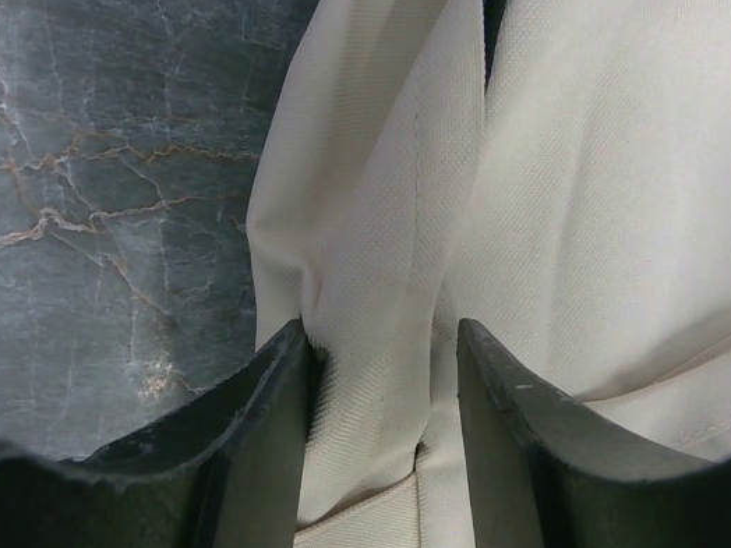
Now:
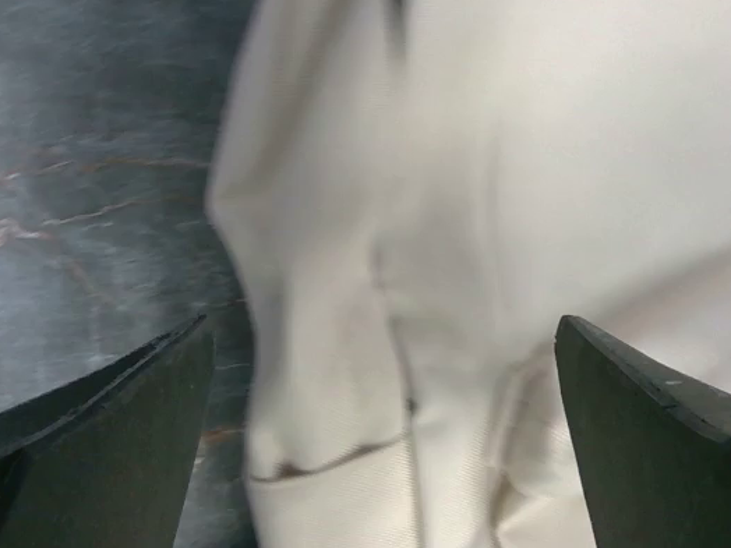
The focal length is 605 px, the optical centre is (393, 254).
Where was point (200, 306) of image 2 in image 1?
[250, 313]
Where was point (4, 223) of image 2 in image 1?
[47, 213]
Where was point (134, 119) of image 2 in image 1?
[206, 104]
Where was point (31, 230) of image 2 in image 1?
[76, 222]
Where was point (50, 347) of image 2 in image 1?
[84, 351]
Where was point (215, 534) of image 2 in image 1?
hidden
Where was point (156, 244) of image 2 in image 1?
[212, 245]
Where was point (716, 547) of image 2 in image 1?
on the gripper
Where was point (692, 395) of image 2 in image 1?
on the gripper
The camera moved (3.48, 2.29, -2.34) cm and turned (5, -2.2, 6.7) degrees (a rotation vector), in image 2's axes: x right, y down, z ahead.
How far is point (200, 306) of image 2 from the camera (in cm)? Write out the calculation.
Match in image 1: (250, 313)
Lens distortion: small
Corrected for the turn = (250, 313) rotated by (-5, 2.2, -6.7) degrees = (283, 381)
Shift in x = 283 - 200 = 83 px
Pixels from centre = 283 - 393 = -110 px
Depth = (focal length * move right - pixels from centre * move ahead) / shift = (605 * 3.48 - (-110) * (-2.34)) / 83 = (2105.4 - 257.4) / 83 = 1848 / 83 = 22.3 cm
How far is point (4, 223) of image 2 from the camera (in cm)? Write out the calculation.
Match in image 1: (47, 213)
Lens distortion: small
Corrected for the turn = (47, 213) rotated by (-5, 2.2, -6.7) degrees = (78, 305)
Shift in y = 305 - 223 = 82 px
Pixels from centre = 305 - 254 = 51 px
Depth = (focal length * move down - pixels from centre * move ahead) / shift = (605 * 2.29 - 51 * (-2.34)) / 82 = (1385.45 - (-119.34)) / 82 = 1504.79 / 82 = 18.4 cm
